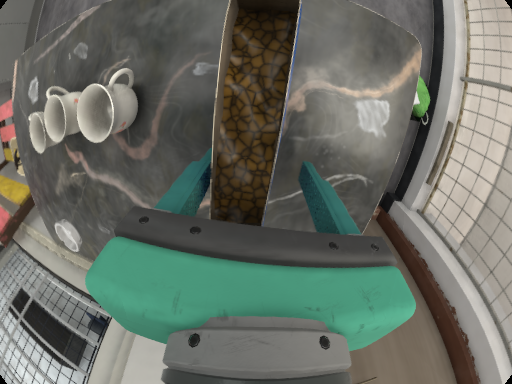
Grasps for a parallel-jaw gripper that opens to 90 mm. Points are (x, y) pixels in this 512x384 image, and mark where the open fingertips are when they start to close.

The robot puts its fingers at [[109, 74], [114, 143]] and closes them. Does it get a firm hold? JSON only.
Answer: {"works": true}

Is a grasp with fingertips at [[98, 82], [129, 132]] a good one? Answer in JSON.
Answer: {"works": true}

